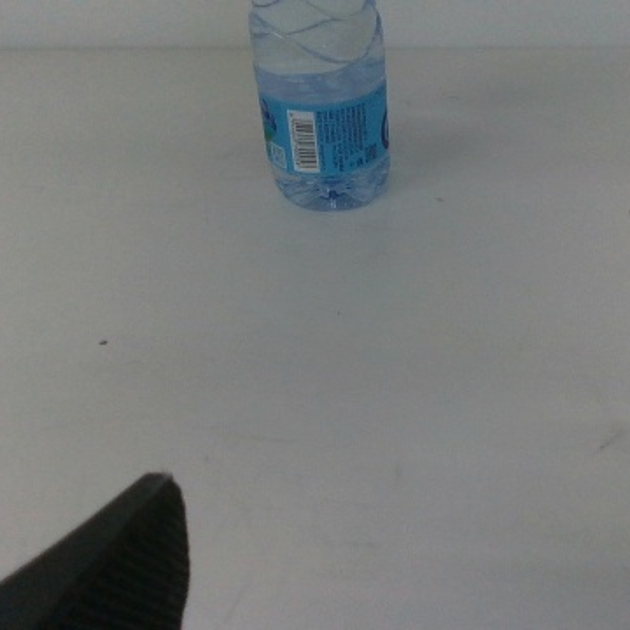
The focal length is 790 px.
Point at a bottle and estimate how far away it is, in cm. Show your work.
Pixel: (314, 35)
Opposite edges: (260, 107), (386, 100)
Size in pixels = sqrt((386 - 260)^2 + (107 - 100)^2) = 126 px
True size: about 6.3 cm
Distance = focal length * true size / size in pixels = 790 * 6.3 / 126 = 39.5 cm
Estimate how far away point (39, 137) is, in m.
0.501
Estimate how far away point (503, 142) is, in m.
0.468
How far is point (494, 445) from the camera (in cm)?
28.9
